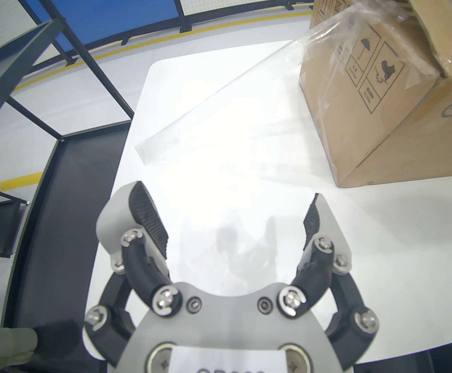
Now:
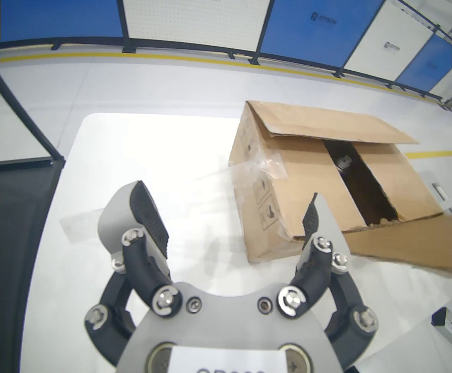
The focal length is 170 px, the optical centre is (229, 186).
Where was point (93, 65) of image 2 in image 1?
[157, 50]
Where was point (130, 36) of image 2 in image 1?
[185, 13]
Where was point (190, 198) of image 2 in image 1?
[256, 120]
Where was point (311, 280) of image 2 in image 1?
on the gripper
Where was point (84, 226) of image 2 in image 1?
[154, 149]
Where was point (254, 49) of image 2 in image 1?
out of view
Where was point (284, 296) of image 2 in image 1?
on the gripper
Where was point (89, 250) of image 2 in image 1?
[159, 170]
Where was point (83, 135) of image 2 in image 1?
[151, 79]
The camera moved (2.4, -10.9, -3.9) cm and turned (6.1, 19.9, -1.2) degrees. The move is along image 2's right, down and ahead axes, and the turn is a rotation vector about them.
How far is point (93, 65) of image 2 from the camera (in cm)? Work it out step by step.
Match in image 1: (157, 50)
Lens distortion: too large to triangulate
Estimated depth ≈ 148.7 cm
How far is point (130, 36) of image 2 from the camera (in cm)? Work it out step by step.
Match in image 1: (185, 13)
Lens distortion: too large to triangulate
Estimated depth ≈ 165.9 cm
